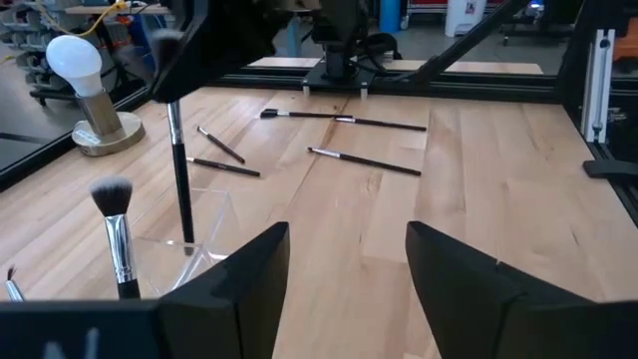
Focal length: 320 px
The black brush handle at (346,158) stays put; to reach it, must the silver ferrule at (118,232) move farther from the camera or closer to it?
farther
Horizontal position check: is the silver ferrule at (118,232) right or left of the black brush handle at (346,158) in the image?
left
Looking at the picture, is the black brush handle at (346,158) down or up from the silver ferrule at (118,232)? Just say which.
up
